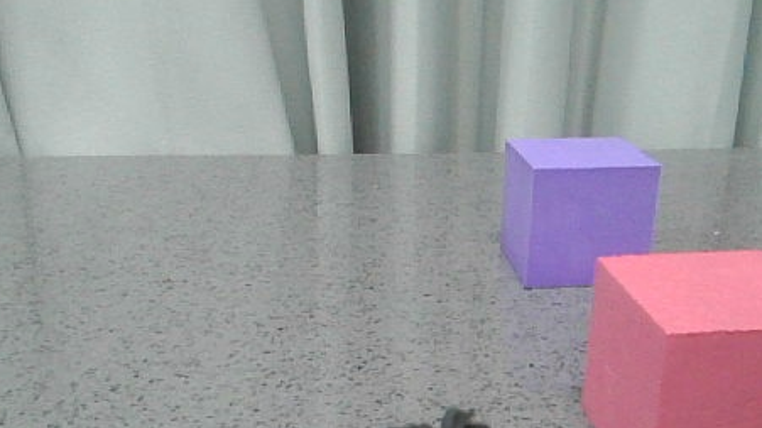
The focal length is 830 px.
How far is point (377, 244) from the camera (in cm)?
45.5
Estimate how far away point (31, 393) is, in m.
0.30
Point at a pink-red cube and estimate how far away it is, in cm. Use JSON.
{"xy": [718, 376], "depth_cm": 23.1}
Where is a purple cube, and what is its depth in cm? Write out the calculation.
Location: (578, 210)
Edges: (504, 213), (656, 213)
Span in pixels = 656 − 504 = 152 px
Real span ≈ 7.7 cm
Depth = focal length × real span ÷ span in pixels = 830 × 7.7 ÷ 152 = 42.0 cm
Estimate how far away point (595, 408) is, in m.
0.28
